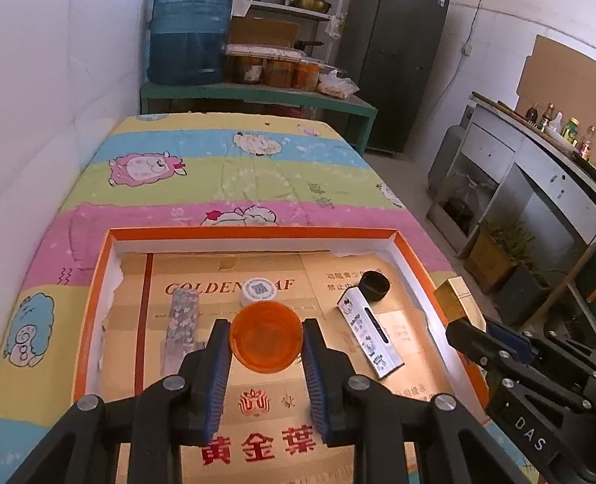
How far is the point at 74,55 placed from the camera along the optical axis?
259mm

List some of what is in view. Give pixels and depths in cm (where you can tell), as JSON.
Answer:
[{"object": "orange-rimmed shallow box", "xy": [252, 233], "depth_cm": 26.9}, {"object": "orange round lid", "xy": [266, 337], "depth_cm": 11.2}, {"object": "glittery clear case", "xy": [180, 332]}, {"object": "white patterned case", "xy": [370, 338], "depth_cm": 21.4}, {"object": "white round cap", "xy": [258, 290], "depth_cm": 23.2}, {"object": "black cap", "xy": [375, 285], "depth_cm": 27.8}]

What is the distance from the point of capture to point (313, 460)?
0.151 m

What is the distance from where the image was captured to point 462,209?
1376mm

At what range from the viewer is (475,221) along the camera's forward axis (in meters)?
1.271

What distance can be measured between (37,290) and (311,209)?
1.069 feet

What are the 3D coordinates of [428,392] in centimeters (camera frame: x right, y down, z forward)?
(11.5, 12.5, 20.6)

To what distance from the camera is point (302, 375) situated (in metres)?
0.196

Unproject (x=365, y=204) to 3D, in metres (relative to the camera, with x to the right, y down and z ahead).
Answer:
(0.099, -0.055, 0.416)

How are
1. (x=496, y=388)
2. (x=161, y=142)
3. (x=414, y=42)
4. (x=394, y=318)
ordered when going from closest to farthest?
(x=496, y=388) < (x=394, y=318) < (x=161, y=142) < (x=414, y=42)

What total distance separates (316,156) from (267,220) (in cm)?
23.1

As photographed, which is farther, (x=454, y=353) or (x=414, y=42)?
(x=414, y=42)

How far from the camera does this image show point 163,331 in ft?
0.635

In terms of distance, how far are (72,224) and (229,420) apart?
10.50 inches

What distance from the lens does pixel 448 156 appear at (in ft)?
4.930

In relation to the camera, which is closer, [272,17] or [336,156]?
[336,156]

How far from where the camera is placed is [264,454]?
148 millimetres

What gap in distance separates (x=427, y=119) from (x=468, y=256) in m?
1.294
